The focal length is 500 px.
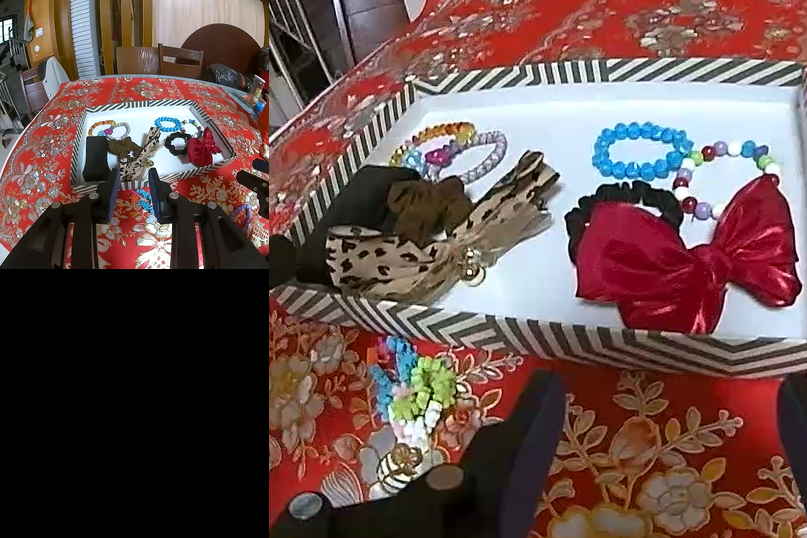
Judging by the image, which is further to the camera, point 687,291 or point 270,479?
point 270,479

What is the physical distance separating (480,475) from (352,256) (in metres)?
0.188

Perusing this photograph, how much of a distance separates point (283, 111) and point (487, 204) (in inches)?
108.49

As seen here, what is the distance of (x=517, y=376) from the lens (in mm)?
235

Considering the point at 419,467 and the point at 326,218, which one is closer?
the point at 419,467

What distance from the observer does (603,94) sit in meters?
0.359

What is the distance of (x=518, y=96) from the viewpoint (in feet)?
1.273

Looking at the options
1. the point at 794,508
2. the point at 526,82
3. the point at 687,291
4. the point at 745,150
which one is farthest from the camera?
the point at 526,82

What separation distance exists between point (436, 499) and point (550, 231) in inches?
8.67

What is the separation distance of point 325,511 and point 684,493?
14.6 cm

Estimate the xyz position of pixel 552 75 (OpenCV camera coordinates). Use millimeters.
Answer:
(6, -149, 363)

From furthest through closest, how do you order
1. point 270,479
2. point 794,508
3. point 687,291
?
1. point 270,479
2. point 687,291
3. point 794,508

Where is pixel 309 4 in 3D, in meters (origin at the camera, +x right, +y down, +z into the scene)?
(-1.210, -1.237, 1.997)

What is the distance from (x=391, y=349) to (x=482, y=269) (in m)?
0.068

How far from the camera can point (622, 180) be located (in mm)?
300

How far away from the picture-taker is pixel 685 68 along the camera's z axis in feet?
1.049

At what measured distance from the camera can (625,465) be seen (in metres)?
0.191

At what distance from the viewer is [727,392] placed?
0.197 meters

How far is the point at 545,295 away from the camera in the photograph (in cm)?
25.9

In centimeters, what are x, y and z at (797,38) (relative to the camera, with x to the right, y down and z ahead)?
(23.2, -22.0, 37.8)

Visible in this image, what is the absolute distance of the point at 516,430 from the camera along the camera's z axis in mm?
96

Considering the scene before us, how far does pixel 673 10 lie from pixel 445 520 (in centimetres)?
53.3
